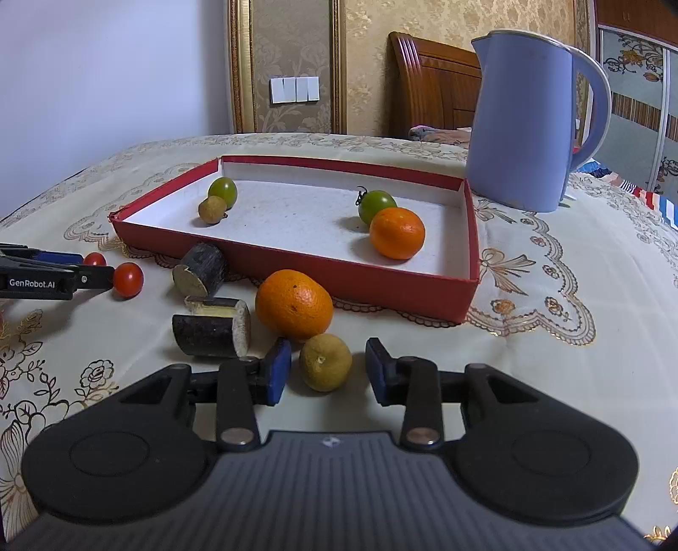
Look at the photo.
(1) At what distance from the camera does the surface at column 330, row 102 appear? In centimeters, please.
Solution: 102.3
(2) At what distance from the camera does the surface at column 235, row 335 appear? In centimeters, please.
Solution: 15.2
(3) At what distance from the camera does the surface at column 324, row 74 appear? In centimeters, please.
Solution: 95.7
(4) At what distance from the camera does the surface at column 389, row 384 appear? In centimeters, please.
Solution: 9.6
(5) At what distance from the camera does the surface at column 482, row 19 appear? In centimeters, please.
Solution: 110.5
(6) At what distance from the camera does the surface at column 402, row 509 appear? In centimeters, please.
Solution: 3.8
